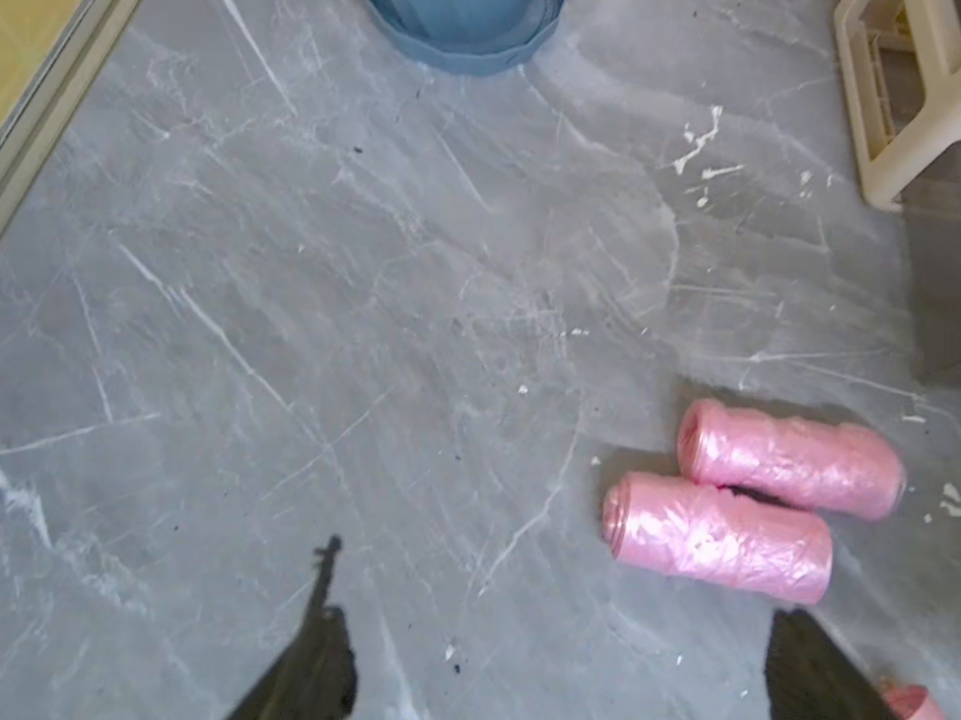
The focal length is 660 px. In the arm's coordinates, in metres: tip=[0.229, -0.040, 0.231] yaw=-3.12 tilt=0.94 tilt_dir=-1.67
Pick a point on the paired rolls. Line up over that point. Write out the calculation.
Paired rolls: pixel (721, 533)
Where the gripper would land: (472, 631)
Error right in the picture ≈ 0.107 m
Error up in the picture ≈ 0.036 m
Picture right, in the arm's axes = (cos(yaw), sin(yaw)) = (cos(-3.12), sin(-3.12)) = (-1.000, -0.022)
Picture up, in the arm's axes = (-sin(yaw), cos(yaw)) = (0.022, -1.000)
Move = error right × picture right + error up × picture up = 0.107 × (-1.000, -0.022) + 0.036 × (0.022, -1.000) = (-0.106, -0.038) m
Target = tip + move = (0.229, -0.040) + (-0.106, -0.038) = (0.123, -0.078) m
Length of the move = √((-0.106)² + (-0.038)²) = 0.113 m
Already lined up (within 0.02 m)? 0.113 ≥ 0.02, so no
